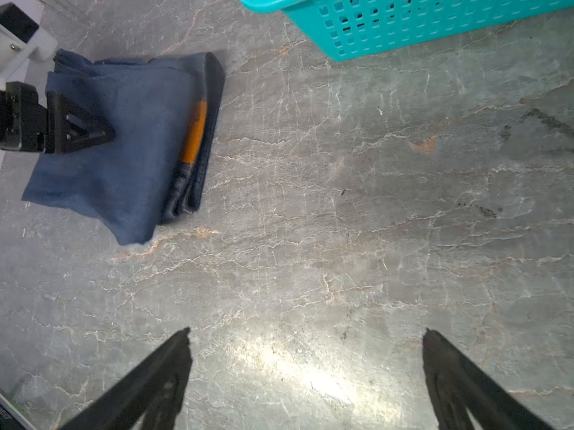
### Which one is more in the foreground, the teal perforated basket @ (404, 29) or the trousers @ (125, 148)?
the teal perforated basket

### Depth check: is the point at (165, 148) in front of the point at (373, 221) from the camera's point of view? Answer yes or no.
no

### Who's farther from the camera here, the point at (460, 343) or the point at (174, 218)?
the point at (174, 218)

